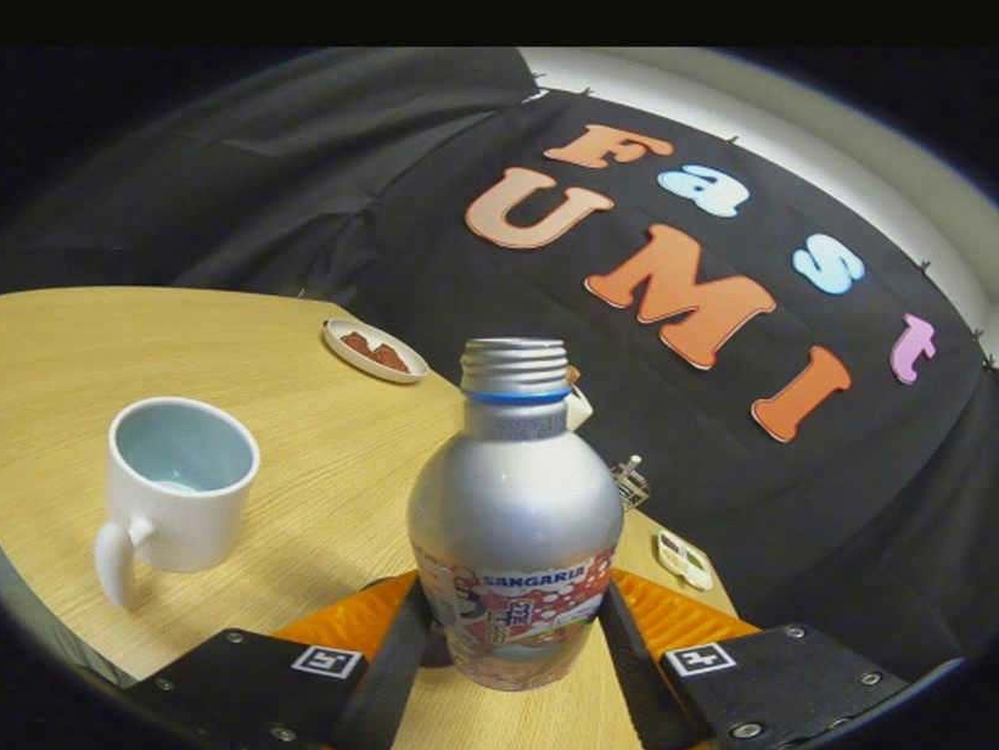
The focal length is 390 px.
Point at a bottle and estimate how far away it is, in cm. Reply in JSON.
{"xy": [517, 503], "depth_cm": 9.7}
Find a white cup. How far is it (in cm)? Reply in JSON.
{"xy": [181, 448], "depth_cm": 18.8}
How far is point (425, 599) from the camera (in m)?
0.136
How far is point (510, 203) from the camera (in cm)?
88.1
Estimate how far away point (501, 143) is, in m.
0.833
